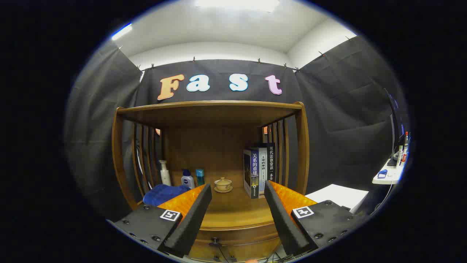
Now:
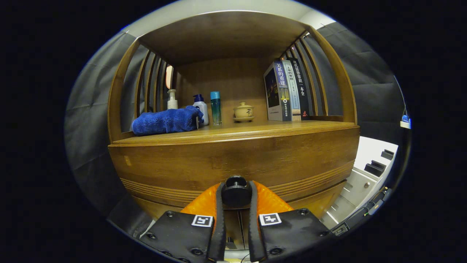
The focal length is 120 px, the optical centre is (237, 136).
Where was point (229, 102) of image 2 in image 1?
[212, 173]
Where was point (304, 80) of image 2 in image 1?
[275, 166]
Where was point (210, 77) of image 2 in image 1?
[195, 147]
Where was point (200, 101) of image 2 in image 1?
[188, 176]
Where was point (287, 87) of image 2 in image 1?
[258, 176]
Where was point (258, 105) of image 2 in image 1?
[237, 174]
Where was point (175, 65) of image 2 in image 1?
[162, 128]
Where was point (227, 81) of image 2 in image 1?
[210, 153]
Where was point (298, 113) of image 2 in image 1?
[263, 193]
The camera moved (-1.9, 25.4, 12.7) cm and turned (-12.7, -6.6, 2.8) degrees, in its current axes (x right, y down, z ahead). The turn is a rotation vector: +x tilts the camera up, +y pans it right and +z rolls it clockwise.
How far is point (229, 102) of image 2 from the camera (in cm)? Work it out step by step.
Same point in image 1: (212, 173)
Lens distortion: too large to triangulate
Depth by eye ~ 50.2 cm
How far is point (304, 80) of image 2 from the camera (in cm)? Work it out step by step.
Same point in image 1: (275, 166)
Lens distortion: too large to triangulate
Depth by eye ~ 32.2 cm
